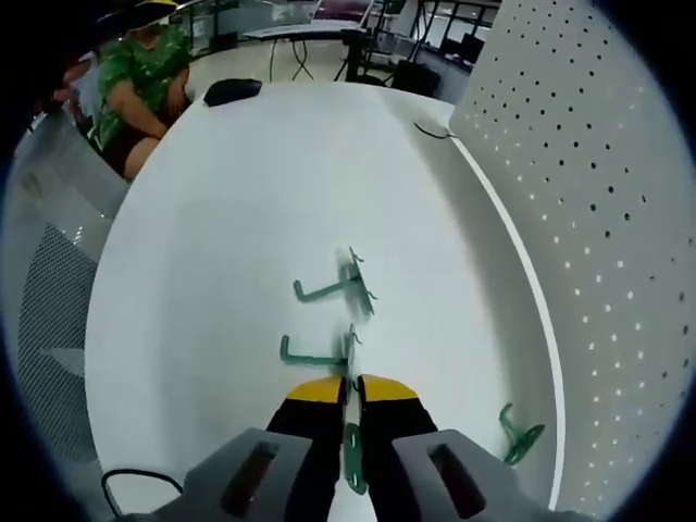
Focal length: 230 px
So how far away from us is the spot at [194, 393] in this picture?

99 mm

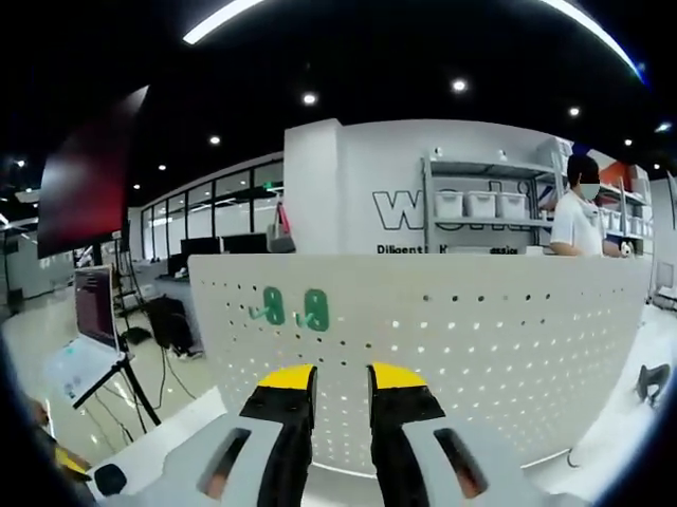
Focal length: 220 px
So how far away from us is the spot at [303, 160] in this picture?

2471 mm

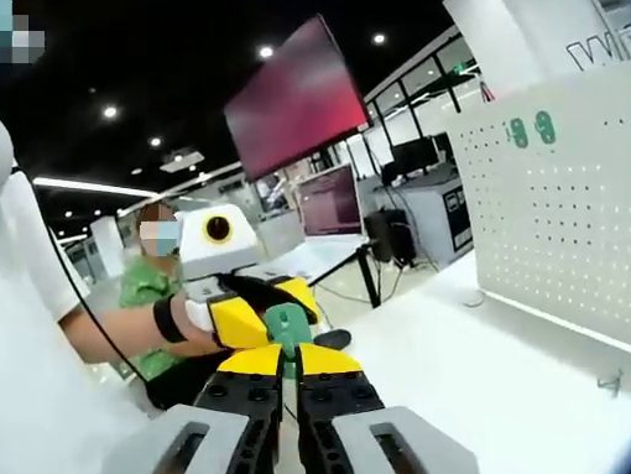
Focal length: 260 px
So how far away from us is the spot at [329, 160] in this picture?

884 mm

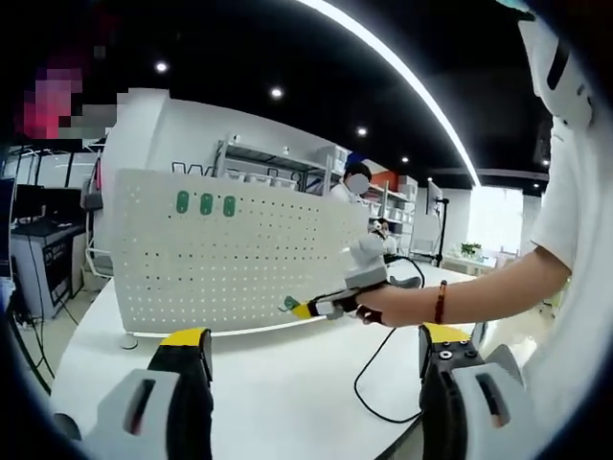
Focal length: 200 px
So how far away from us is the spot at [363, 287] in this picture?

288 mm

